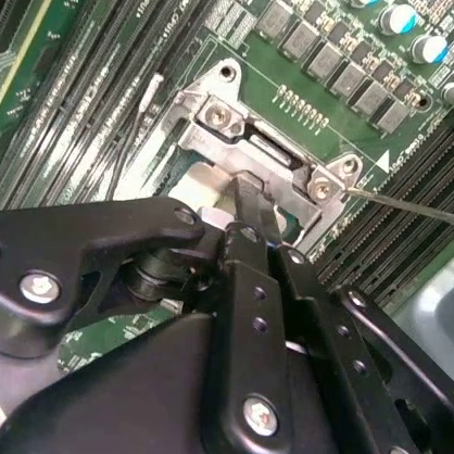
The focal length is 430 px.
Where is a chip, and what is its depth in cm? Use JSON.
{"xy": [327, 60], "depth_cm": 13.8}
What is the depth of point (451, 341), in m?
0.17
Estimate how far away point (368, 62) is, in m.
0.14
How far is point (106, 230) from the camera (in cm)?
9.2
